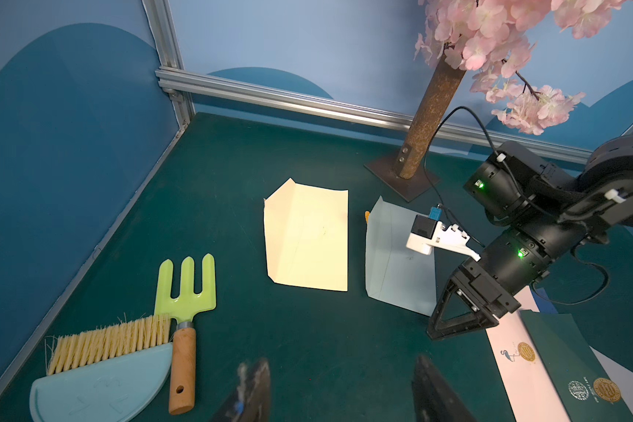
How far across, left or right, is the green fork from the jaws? left 20.9 cm
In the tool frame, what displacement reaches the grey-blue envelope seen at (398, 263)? right 9.8 cm, down 16.4 cm, forward 28.4 cm
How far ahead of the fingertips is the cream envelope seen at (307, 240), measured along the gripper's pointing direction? 29.6 cm
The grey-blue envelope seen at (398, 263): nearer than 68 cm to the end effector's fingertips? yes
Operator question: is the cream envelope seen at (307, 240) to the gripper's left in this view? yes
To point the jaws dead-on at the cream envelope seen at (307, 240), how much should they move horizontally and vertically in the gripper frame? left 5.8 cm, down 12.9 cm
